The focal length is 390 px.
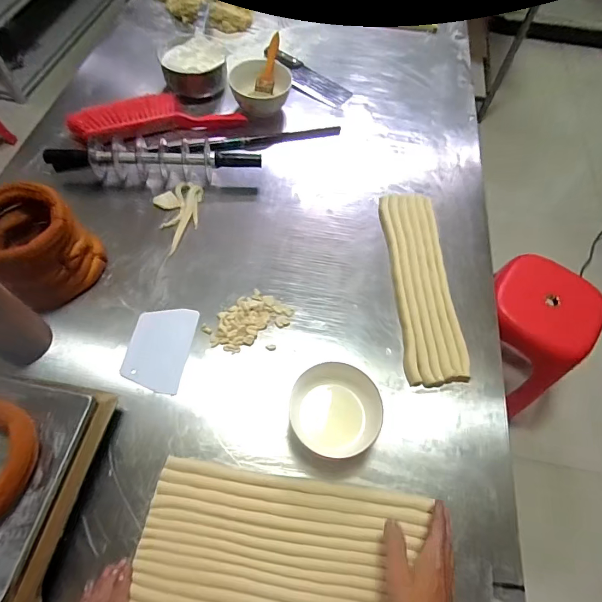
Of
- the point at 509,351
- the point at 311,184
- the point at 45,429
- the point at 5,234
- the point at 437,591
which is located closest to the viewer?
the point at 437,591

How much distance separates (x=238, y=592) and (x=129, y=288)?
524 mm

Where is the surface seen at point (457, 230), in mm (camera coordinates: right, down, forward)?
(340, -152, 856)

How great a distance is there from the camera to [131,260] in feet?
2.558

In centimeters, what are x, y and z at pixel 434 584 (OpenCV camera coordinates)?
(15.0, 31.9, 44.3)

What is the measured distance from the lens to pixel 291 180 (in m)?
0.906

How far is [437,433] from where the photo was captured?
634 mm

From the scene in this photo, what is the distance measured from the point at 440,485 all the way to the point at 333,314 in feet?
1.071

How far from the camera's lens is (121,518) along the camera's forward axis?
0.557 metres

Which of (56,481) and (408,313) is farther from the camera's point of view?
(408,313)

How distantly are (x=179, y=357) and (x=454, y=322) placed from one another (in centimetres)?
48.8

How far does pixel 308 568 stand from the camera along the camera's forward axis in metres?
0.544

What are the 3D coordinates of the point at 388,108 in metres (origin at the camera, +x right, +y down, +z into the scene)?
(0.233, -0.513, 1.050)

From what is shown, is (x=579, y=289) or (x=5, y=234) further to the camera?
(x=579, y=289)

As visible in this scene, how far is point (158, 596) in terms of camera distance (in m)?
0.504

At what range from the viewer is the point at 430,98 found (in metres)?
1.070

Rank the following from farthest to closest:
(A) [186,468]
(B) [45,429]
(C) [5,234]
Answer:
(C) [5,234], (A) [186,468], (B) [45,429]

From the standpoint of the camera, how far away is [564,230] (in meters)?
2.069

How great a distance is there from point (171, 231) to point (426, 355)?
0.551m

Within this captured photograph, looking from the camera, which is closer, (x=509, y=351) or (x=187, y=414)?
(x=187, y=414)

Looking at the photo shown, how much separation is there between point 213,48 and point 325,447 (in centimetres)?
99.1

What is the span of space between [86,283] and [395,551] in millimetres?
660

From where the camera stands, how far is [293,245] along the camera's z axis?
816 mm
